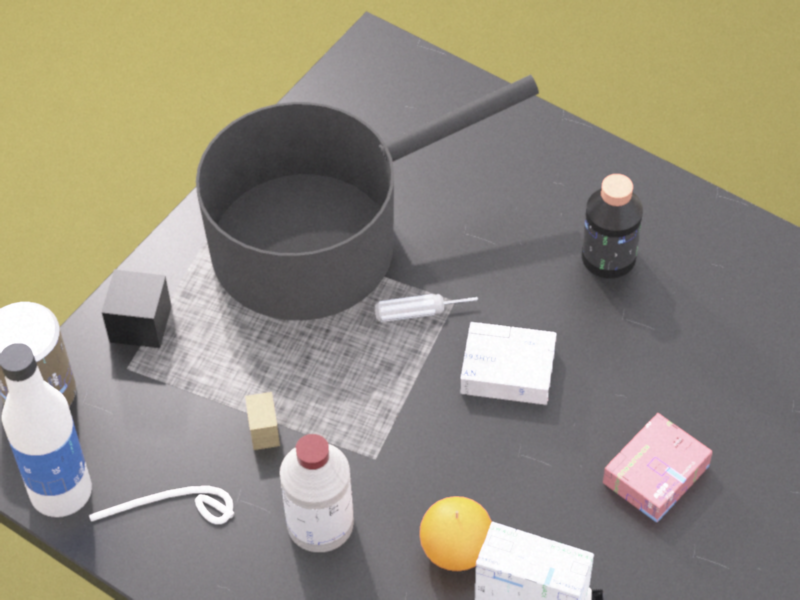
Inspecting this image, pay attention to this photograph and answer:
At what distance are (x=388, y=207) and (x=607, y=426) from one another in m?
0.307

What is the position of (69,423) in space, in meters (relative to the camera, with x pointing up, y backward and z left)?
(-0.112, -1.694, 0.301)

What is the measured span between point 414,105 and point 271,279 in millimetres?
332

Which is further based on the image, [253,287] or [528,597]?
[253,287]

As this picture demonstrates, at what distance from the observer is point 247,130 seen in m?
1.937

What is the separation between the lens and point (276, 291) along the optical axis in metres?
1.870

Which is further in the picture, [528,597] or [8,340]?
[8,340]

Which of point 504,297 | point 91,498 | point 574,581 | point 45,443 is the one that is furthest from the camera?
point 504,297

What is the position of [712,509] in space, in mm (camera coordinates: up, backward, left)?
(-200, -1774, -298)

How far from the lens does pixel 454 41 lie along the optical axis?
3.188 metres

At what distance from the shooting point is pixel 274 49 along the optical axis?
3.185 m

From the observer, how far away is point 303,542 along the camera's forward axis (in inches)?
68.76

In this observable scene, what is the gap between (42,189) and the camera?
301.4 cm

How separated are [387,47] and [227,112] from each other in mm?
1011

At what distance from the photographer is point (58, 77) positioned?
3.156m

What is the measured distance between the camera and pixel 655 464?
177.0cm

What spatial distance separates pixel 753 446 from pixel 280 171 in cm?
58.4

